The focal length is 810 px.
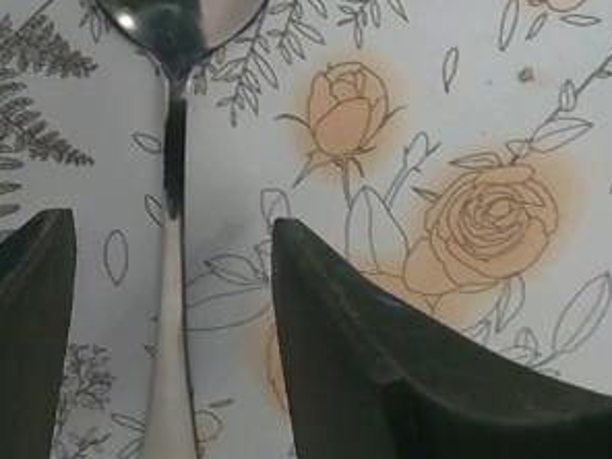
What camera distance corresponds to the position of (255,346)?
0.18 m

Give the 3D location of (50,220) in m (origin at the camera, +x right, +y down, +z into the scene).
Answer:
(-0.043, -0.001, 0.134)

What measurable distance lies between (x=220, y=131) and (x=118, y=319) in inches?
1.88

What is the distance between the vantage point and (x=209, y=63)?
0.15 m

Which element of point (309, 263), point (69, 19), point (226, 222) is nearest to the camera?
point (309, 263)

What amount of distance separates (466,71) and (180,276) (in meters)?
0.07

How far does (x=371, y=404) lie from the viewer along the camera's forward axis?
0.08 m

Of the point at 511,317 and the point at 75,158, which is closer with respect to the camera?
the point at 75,158

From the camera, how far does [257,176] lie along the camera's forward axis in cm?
16.6

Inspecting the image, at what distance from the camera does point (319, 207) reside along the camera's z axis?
170 millimetres

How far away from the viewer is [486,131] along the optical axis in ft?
0.55

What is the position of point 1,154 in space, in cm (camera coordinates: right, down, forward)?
(-6.1, -1.5, 15.7)

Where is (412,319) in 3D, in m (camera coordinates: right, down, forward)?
(0.012, 0.010, 0.099)

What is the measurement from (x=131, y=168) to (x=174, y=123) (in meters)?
0.01

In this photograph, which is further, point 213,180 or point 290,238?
point 213,180

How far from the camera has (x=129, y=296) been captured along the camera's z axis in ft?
0.57

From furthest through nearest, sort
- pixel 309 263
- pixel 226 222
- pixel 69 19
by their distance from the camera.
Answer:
1. pixel 226 222
2. pixel 69 19
3. pixel 309 263

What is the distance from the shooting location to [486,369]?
0.09m

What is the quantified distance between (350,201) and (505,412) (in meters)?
0.10

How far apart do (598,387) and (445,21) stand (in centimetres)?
9.1

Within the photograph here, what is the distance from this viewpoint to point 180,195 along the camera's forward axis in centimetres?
16.5

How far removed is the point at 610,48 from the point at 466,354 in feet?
0.32

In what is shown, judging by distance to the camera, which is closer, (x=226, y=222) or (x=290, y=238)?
(x=290, y=238)
